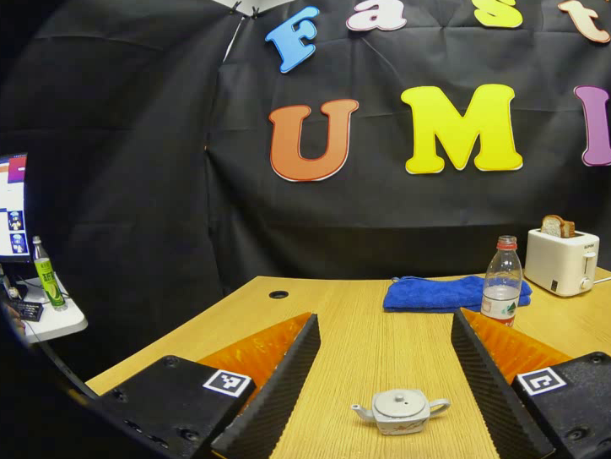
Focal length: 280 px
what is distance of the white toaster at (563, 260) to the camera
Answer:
~377 mm
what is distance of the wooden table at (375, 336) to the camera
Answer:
~462 mm
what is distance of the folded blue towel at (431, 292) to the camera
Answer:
~554 mm
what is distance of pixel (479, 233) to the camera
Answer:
~622 mm
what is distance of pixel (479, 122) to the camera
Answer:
~572 mm
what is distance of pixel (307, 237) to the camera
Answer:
~820 mm
